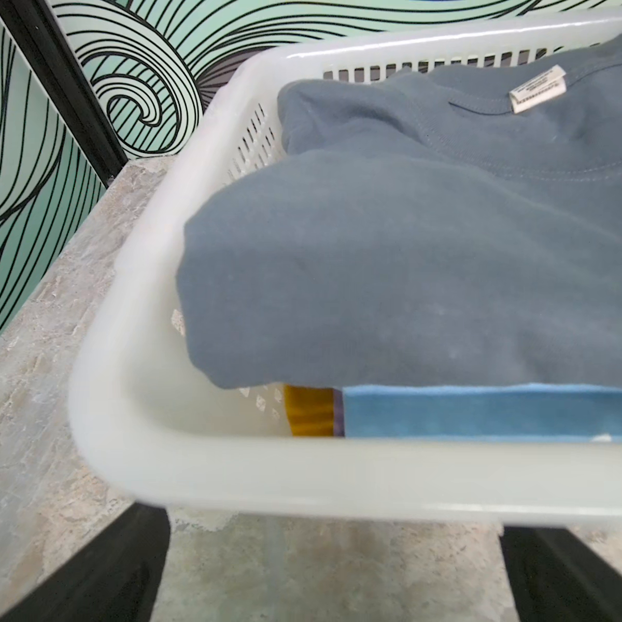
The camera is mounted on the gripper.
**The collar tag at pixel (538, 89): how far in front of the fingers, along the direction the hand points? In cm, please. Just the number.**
16.0

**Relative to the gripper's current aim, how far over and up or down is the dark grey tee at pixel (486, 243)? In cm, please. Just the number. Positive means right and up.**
+4.8, +5.7

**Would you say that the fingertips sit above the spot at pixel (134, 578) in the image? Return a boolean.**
true

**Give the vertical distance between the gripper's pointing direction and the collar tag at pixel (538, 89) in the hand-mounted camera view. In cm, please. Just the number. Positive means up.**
+10.4

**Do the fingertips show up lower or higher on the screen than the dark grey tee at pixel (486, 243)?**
lower

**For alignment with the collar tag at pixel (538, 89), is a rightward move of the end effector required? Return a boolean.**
true

